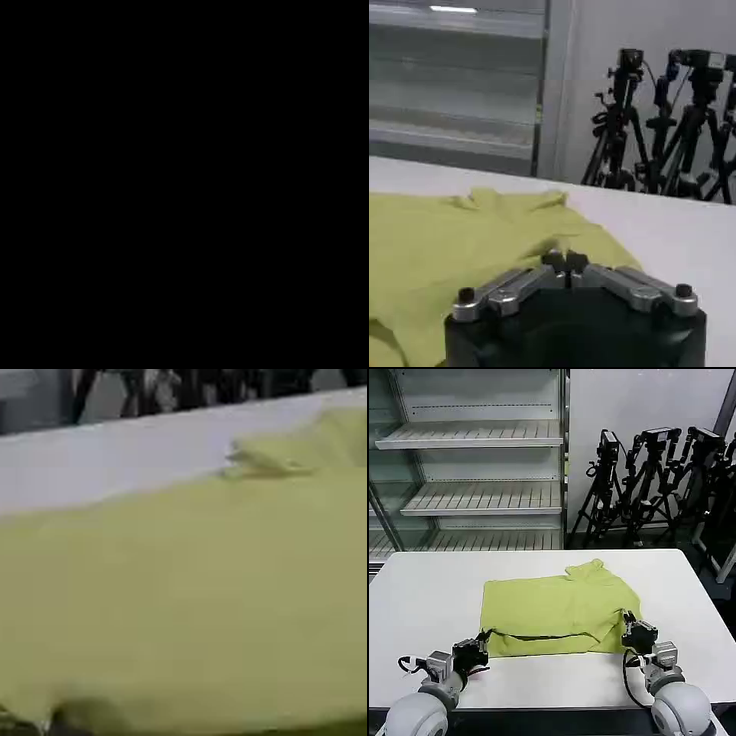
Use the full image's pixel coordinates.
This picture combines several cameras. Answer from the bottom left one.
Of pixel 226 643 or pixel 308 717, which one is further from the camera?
pixel 226 643

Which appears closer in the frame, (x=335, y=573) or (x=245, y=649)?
(x=245, y=649)

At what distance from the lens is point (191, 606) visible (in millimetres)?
375

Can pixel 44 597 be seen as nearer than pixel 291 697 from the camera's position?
No

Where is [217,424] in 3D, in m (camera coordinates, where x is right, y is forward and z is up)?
(0.025, 0.633, 0.107)

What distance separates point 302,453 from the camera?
567 mm

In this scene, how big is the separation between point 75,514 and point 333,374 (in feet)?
4.044

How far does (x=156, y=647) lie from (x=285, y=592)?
0.274ft

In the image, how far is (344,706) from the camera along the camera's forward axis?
31.1cm

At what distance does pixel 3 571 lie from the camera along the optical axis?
394 millimetres

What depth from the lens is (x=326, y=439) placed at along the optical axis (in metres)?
0.588

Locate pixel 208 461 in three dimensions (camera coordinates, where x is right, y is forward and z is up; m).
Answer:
(0.016, 0.555, 0.067)

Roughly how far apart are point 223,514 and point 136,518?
54 millimetres

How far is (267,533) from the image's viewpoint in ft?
1.465

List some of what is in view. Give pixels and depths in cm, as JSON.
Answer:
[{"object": "yellow-green shirt", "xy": [282, 592], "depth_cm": 39.0}]

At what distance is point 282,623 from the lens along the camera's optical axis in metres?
0.365

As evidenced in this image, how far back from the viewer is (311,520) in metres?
0.466

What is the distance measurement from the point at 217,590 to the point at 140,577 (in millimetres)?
41
